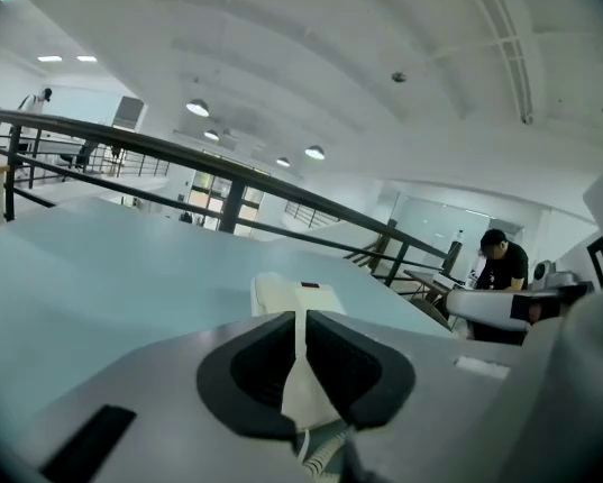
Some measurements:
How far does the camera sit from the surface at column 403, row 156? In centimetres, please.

316.1cm.

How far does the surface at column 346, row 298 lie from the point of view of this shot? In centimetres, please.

49.4cm.

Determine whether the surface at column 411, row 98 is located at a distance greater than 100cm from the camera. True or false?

True.

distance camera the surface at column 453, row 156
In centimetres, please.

223.4cm.

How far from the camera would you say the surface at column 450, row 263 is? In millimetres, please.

2128mm.

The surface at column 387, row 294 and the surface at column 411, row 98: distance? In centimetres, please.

399.0cm.

